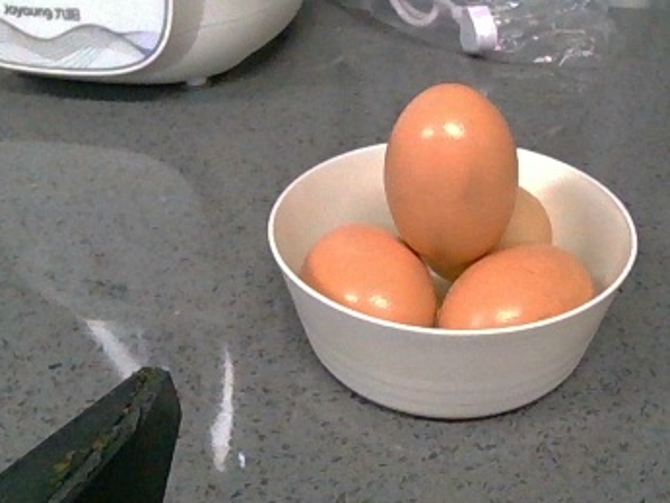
camera to the bowl at (416,369) distance pls
Options: 218 mm | 108 mm
Answer:
218 mm
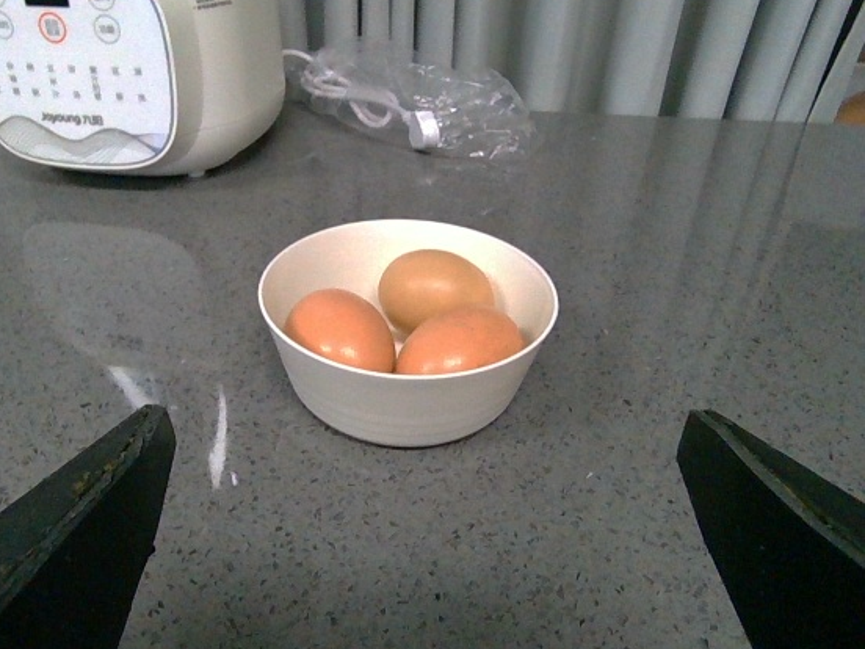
camera to the bowl at (383,409) distance pls
Options: 216 mm | 132 mm
Answer:
216 mm
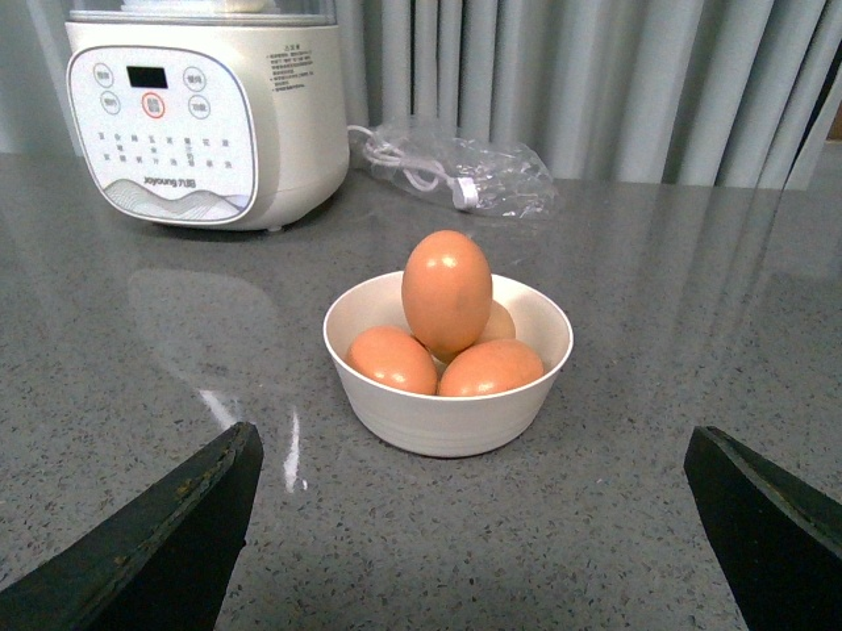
camera to the bowl at (422,423) distance pls
Options: 218 mm | 121 mm | 392 mm
Answer:
218 mm
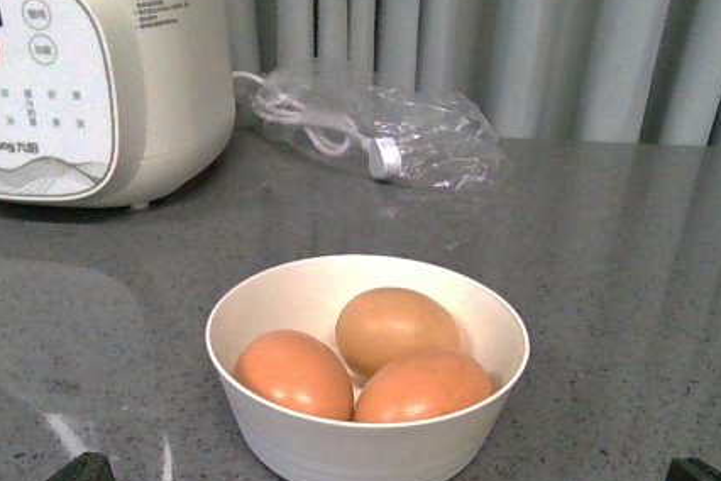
camera to the bowl at (344,459) distance pls
Options: 215 mm | 122 mm
Answer:
215 mm
